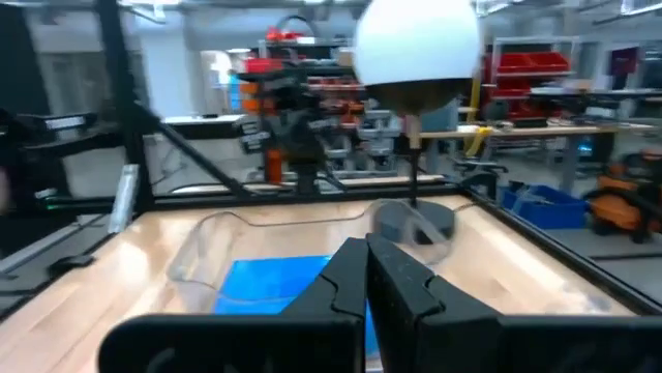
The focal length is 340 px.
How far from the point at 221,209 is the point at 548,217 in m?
2.57

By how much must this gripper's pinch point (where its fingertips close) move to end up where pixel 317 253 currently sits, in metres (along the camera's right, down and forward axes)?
(-0.035, 0.084, 0.426)

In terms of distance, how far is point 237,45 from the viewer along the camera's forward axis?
4697 millimetres

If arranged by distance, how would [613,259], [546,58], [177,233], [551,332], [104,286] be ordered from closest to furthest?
[551,332] < [104,286] < [177,233] < [613,259] < [546,58]

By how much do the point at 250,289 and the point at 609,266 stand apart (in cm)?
244.3

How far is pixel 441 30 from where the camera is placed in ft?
1.53

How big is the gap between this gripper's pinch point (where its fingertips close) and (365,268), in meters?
0.03

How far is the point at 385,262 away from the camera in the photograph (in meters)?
0.08

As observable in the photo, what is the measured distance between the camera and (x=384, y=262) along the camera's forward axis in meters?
0.08

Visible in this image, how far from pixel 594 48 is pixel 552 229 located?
3397mm

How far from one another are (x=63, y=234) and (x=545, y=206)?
3812 mm

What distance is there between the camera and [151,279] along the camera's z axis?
18.55 inches

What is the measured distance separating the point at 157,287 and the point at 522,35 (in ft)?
17.91

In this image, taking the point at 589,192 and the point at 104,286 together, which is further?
the point at 589,192

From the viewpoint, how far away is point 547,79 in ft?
14.04

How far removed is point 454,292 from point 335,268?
0.087 feet

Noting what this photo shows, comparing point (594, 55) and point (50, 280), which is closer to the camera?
point (50, 280)

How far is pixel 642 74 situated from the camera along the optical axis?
4.15 meters

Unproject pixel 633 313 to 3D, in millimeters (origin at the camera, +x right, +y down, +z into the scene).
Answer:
(336, 139, 370)

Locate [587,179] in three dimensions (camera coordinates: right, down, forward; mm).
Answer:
(2341, -86, 3044)

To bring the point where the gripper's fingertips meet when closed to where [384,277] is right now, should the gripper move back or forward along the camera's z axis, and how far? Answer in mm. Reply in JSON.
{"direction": "back", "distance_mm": 30}

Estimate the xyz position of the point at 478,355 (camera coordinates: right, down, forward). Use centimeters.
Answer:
(1.8, 2.0, 4.0)

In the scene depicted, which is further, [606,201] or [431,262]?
[606,201]

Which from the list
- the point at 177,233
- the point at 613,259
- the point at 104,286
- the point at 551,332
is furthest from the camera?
the point at 613,259

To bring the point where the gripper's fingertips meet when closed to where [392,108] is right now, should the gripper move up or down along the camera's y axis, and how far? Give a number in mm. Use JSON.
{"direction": "up", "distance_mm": 150}

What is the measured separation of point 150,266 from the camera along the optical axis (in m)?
0.51

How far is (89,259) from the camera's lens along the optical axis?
20.44 inches
